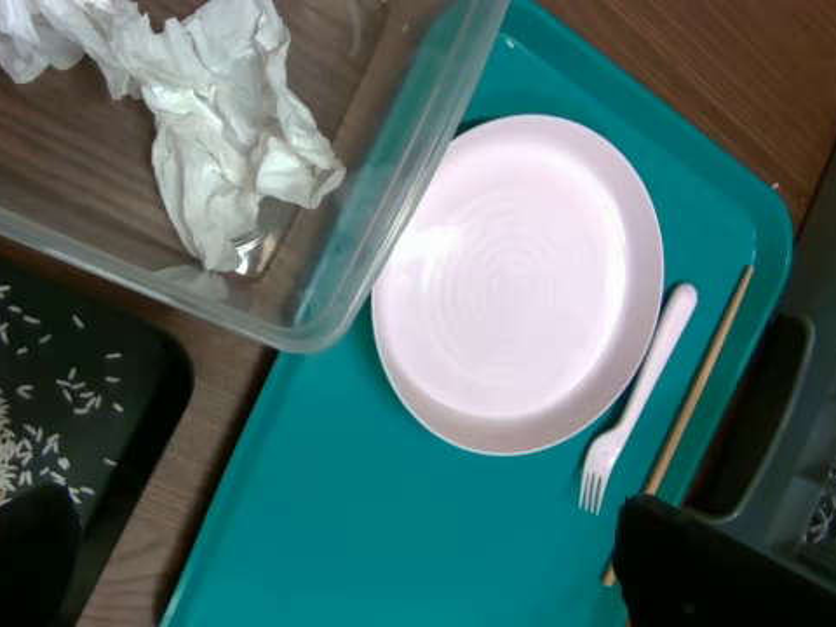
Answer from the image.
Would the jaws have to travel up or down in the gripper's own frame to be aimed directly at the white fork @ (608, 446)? down
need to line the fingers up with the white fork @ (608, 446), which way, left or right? right
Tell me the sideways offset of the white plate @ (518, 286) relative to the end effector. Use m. 0.098 meters to the right
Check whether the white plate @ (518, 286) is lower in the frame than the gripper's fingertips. no
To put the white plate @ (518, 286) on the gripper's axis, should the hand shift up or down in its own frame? down
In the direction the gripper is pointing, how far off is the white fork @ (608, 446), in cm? 21.8 centimeters
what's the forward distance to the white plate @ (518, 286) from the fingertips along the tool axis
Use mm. 231 millimeters
